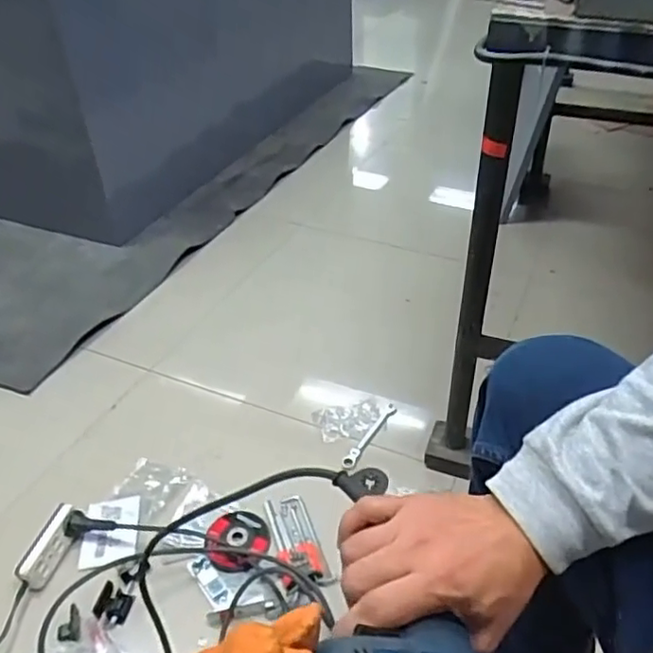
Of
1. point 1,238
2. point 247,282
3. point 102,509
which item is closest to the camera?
point 102,509

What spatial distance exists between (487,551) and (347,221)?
59.08 inches

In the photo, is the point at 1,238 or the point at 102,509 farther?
the point at 1,238

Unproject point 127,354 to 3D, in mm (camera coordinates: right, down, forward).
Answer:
(-390, 55, 1237)

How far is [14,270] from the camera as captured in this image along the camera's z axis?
138.5 cm

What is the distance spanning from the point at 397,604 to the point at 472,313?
51.5cm

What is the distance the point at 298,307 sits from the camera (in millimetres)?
1364

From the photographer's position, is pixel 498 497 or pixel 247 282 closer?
pixel 498 497

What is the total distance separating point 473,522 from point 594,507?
2.88 inches

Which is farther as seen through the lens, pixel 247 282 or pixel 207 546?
pixel 247 282

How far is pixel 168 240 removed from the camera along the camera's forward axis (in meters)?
1.513

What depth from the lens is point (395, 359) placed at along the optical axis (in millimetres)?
1373

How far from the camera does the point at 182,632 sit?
79.1 centimetres

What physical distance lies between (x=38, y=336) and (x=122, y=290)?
0.693 feet

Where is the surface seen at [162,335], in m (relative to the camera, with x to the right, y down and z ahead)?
(-0.333, 0.018, 1.277)

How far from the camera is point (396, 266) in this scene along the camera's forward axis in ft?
4.406

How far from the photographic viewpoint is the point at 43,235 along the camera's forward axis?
1502 mm

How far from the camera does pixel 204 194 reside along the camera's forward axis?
158.7 centimetres

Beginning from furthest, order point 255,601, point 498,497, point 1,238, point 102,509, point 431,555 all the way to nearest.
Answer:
point 1,238, point 102,509, point 255,601, point 498,497, point 431,555

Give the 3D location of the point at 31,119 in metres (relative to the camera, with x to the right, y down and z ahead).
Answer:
(-0.801, -0.566, 1.731)

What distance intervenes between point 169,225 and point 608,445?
1.316 m

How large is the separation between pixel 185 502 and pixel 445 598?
637 millimetres

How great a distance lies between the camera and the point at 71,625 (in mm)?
796
